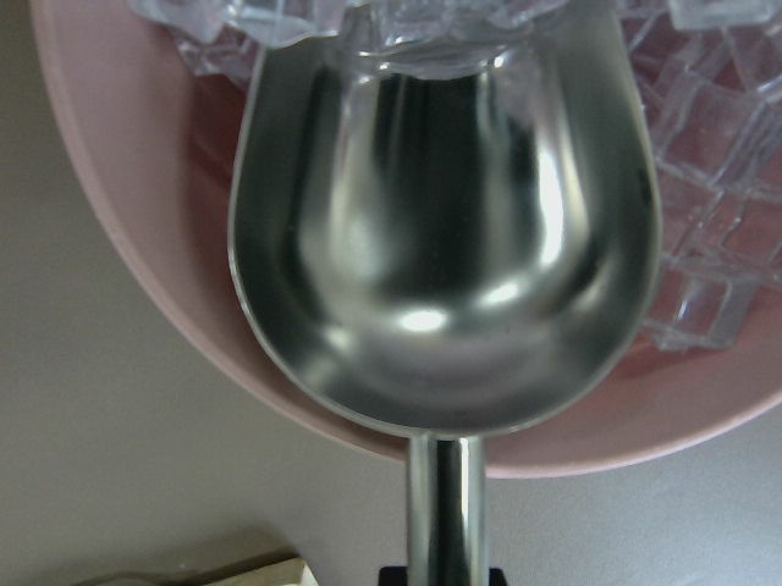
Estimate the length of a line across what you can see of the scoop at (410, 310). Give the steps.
True size ≈ 9.2 cm
Edge pixels: (255, 333), (655, 274)
Size in the image = √((655 - 255)² + (333 - 274)²) = 404 px
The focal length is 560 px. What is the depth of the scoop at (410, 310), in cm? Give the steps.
Depth = focal length × true size / size in the image = 560 × 9.2 / 404 = 12.8 cm
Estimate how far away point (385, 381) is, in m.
0.127
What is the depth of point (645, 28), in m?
0.144
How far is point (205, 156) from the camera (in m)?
0.163
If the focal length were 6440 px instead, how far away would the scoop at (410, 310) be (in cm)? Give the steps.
Depth = focal length × true size / size in the image = 6440 × 9.2 / 404 = 146.7 cm
